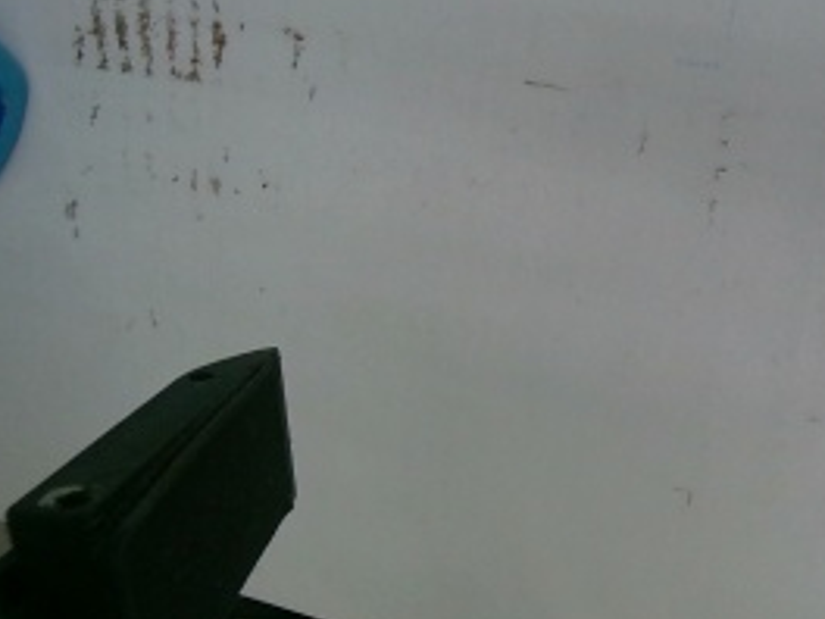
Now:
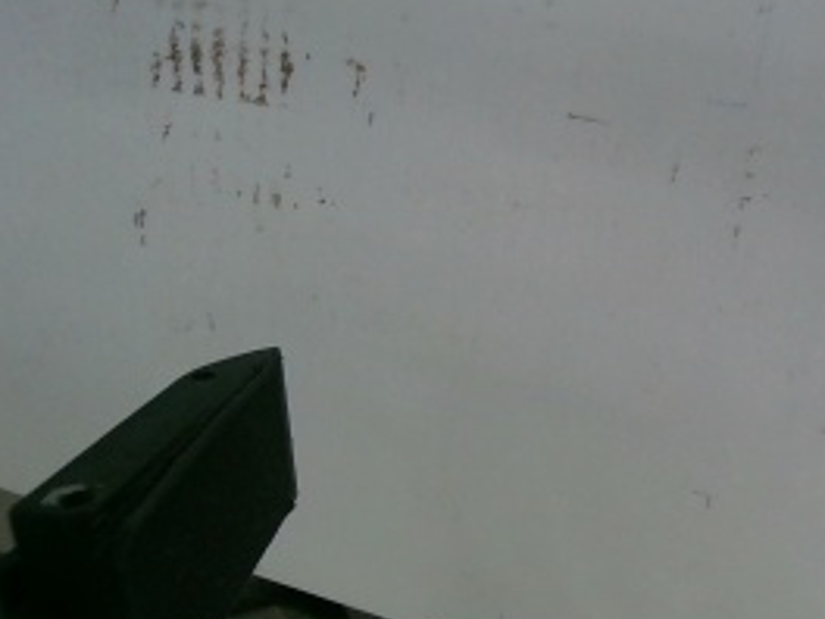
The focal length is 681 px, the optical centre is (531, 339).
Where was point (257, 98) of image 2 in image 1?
[189, 74]
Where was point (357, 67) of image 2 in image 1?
[295, 36]
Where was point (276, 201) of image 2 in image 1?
[216, 187]
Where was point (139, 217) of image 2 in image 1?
[70, 208]
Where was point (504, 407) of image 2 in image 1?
[468, 403]
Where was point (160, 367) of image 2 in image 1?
[101, 370]
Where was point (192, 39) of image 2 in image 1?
[115, 11]
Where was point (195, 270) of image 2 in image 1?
[132, 264]
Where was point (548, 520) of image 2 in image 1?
[519, 523]
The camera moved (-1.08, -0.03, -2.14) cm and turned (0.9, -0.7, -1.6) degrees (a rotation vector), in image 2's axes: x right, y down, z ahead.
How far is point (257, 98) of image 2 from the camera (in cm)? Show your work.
In image 1: (189, 74)
Lens distortion: small
With the camera's turn undone = (189, 74) rotated by (-0.9, 0.7, 1.6) degrees = (209, 79)
Disparity in x = 209 - 257 = -48 px
Pixels from centre = 209 - 531 = -322 px
Depth = (focal length * move right - pixels from centre * move ahead) / disparity = (681 * (-1.08) - (-322) * (-2.14)) / (-48) = (-735.48 - 689.08) / (-48) = -1424.56 / (-48) = 29.7 cm
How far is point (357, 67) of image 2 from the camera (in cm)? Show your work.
In image 1: (295, 36)
Lens distortion: small
With the camera's turn undone = (295, 36) rotated by (-0.9, 0.7, 1.6) degrees = (314, 44)
Disparity in x = 314 - 357 = -43 px
Pixels from centre = 314 - 531 = -217 px
Depth = (focal length * move right - pixels from centre * move ahead) / disparity = (681 * (-1.08) - (-217) * (-2.14)) / (-43) = (-735.48 - 464.38) / (-43) = -1199.86 / (-43) = 27.9 cm
